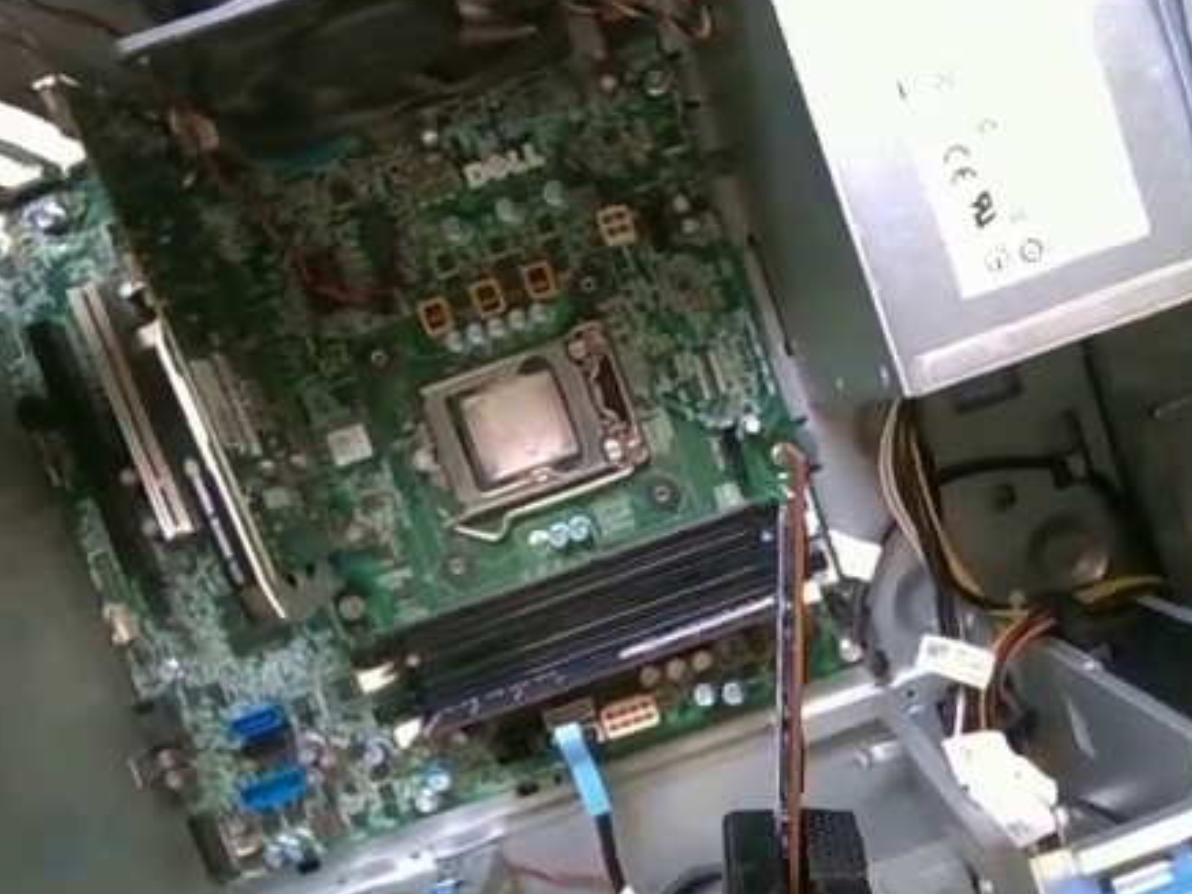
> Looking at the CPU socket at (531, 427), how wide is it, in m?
I'd estimate 0.068 metres.
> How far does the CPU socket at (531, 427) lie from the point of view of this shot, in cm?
36.3 centimetres or so.
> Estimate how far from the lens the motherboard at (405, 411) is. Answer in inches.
Maybe 14.4 inches.
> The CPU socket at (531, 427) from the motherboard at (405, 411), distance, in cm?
Around 4.4 centimetres, point to point.
